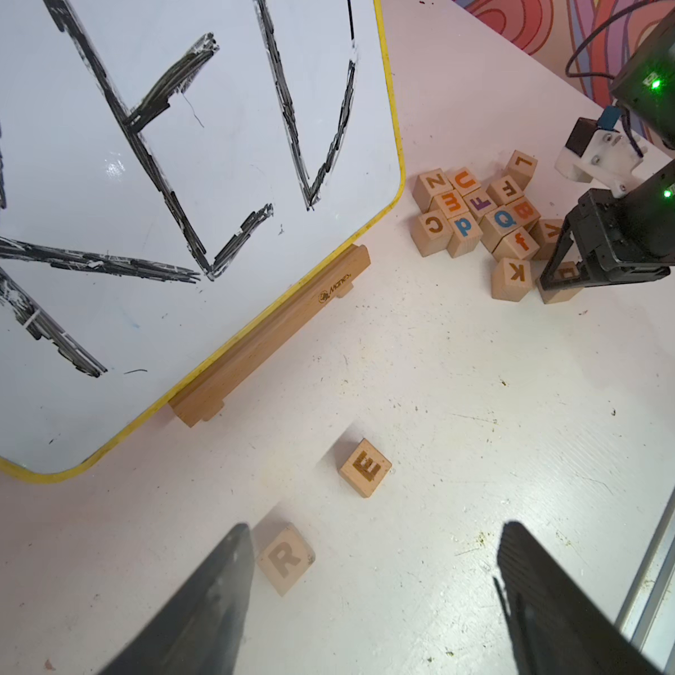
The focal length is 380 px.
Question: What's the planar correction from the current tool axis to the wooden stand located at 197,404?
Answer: Left 0.124 m, down 0.072 m.

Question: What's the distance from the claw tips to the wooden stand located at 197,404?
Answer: 0.208 m.

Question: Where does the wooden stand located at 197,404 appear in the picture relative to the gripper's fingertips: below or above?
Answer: Above.

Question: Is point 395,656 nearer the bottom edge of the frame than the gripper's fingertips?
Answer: Yes.

